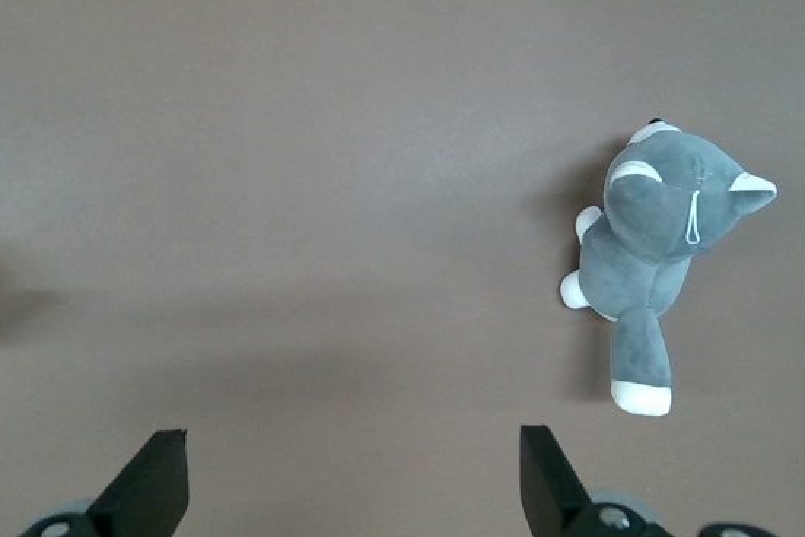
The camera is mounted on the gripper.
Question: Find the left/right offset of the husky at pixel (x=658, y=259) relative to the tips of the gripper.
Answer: Right 25.4 cm.

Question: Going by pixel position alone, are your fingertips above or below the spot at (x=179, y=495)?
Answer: Above.

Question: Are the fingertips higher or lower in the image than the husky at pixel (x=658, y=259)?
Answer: Lower.

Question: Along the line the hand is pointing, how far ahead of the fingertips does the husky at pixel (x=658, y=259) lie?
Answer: 34.0 cm.

